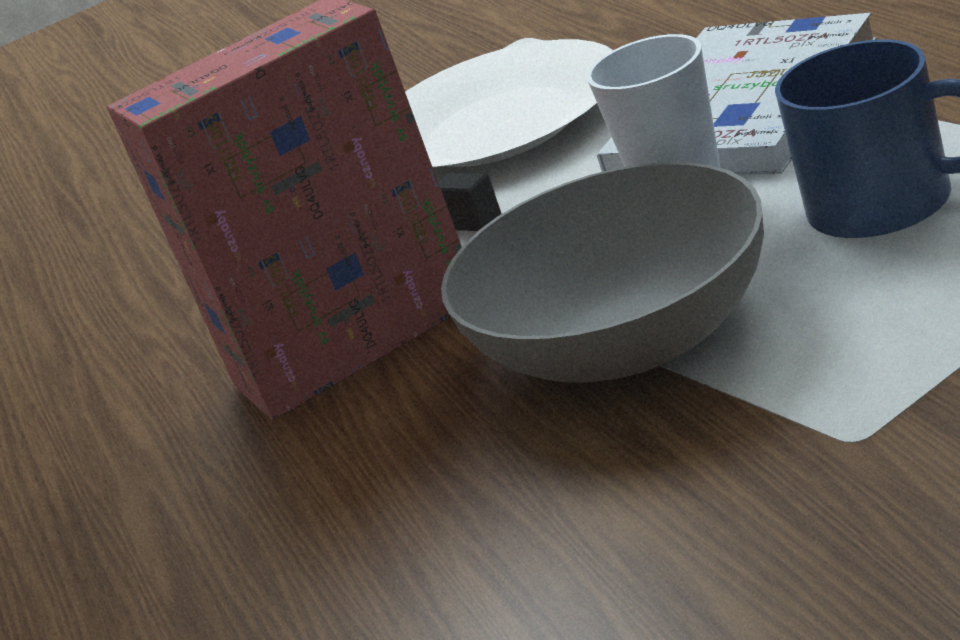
> Which is closer: the point at (x=192, y=259), the point at (x=432, y=143)? Reply in plain English.
The point at (x=192, y=259), by the look of it.
> Need the farther of the box seen at (x=296, y=200) and the block seen at (x=469, y=200) from the camera. Reply in plain English.
It would be the block.
> Measure the straight-line distance from the box seen at (x=296, y=200) to the cup seen at (x=658, y=105). Answer in millimeters. Reply in plain English.
226mm
> Please tell me the depth of the cup seen at (x=658, y=105) as seen from the camera. Answer in millimeters. Reply in plain English.
The cup seen at (x=658, y=105) sits about 1049mm away.
> What is the distance between the camera and the plate seen at (x=503, y=101), in millimeters? Reply in plain English.
It's about 1370mm away.
> Tell me how far into the scene the point at (x=782, y=596) sits, measured from the camera. Answer in millimeters. Reply in plain English.
Depth: 781mm.
> camera to the point at (x=152, y=434) distance pls
Answer in millimeters. Reply in plain English.
1096mm or so.
> What's the depth to the point at (x=431, y=319), in millimeters? Reply in plain English.
Roughly 1097mm from the viewpoint.
